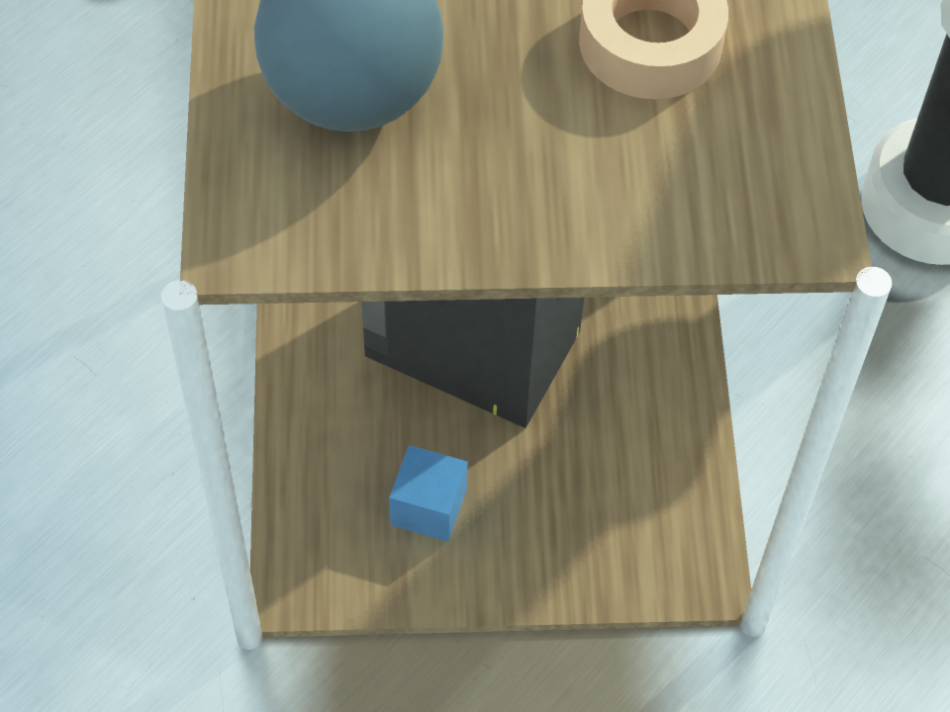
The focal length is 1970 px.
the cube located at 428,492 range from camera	94 centimeters
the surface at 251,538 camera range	96 centimeters
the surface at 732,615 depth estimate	94 centimeters
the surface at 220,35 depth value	74 centimeters
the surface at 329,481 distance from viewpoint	98 centimeters
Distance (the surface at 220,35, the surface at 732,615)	39 centimeters
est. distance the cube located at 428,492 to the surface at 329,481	6 centimeters
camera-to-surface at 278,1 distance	67 centimeters
